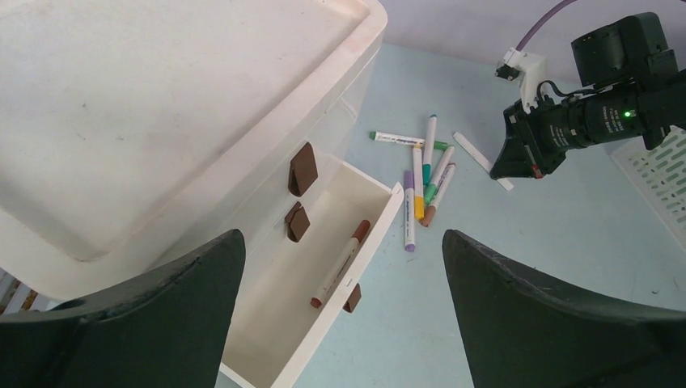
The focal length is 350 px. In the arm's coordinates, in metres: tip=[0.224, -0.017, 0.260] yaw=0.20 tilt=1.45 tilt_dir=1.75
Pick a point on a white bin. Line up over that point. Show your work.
White bin: at (170, 94)
Going straight down, the gripper lands at: (298, 341)
Offset right in the picture ≈ -0.095 m
Offset up in the picture ≈ 0.087 m
Picture right, in the arm's axes = (cos(yaw), sin(yaw)) = (cos(0.20), sin(0.20)) = (0.980, 0.199)
Picture up, in the arm's axes = (-sin(yaw), cos(yaw)) = (-0.199, 0.980)
Move = offset right · picture right + offset up · picture up = -0.095 · (0.980, 0.199) + 0.087 · (-0.199, 0.980) = (-0.110, 0.066) m
Target = tip + move = (0.224, -0.017) + (-0.110, 0.066) = (0.114, 0.049) m
Distance to move = √((-0.110)² + 0.066²) = 0.128 m
Already lined up (within 0.02 m)? 0.128 ≥ 0.02, so no
